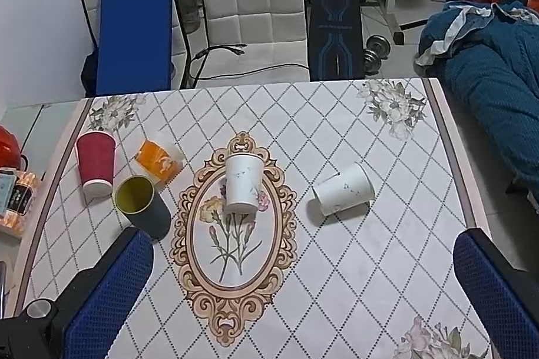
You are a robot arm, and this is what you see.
Question: How about the white paper cup seen at column 346, row 190, does it exceed 2.7 cm across?
Answer: Yes.

Question: Tell me how long the white paper cup seen at column 346, row 190 is, end to end.
Answer: 8.9 cm.

Question: Distance of the white paper cup seen at column 346, row 190 relative to the red paper cup seen at column 97, row 145?
Answer: 47.0 cm.

Question: depth from camera for the red paper cup seen at column 97, row 145
Answer: 62.0 cm.

